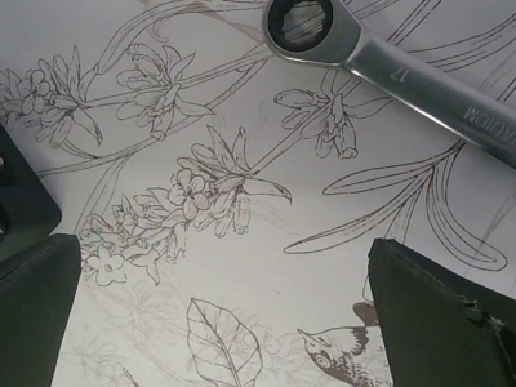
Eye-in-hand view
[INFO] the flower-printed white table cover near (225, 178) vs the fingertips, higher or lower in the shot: higher
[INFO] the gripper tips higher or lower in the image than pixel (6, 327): higher
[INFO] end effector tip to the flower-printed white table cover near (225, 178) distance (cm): 7
